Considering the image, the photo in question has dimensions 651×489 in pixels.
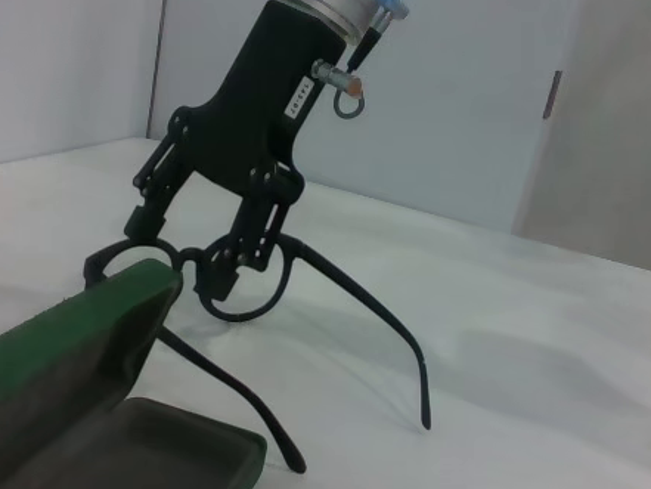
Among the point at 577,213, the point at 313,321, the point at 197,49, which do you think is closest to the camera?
the point at 313,321

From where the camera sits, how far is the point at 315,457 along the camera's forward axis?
39.4 cm

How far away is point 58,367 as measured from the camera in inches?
10.77

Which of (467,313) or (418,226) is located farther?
(418,226)

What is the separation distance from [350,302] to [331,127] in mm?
337

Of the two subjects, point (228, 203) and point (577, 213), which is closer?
point (228, 203)

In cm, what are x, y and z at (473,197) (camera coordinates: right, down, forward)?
(14.1, -4.5, 87.1)

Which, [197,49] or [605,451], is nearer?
[605,451]

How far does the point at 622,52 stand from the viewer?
1719 mm

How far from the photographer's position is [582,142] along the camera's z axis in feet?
5.814

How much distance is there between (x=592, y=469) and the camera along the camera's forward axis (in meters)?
0.436

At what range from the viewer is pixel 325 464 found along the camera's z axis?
1.277 feet

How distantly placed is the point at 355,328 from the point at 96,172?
0.333m

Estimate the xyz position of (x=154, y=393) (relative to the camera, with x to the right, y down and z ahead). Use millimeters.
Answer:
(-81, 70, 419)

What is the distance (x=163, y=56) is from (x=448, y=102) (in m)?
0.295

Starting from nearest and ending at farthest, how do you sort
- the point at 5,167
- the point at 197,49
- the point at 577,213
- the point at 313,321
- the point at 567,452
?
the point at 567,452
the point at 313,321
the point at 5,167
the point at 197,49
the point at 577,213

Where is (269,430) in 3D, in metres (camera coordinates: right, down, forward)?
(-0.026, 0.085, 0.407)

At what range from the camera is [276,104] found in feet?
1.430

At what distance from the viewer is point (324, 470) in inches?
15.15

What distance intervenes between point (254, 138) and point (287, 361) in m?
0.125

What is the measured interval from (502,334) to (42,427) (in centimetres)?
35.9

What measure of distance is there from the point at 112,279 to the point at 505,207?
601 millimetres

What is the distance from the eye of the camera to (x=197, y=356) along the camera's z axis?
43.8 cm
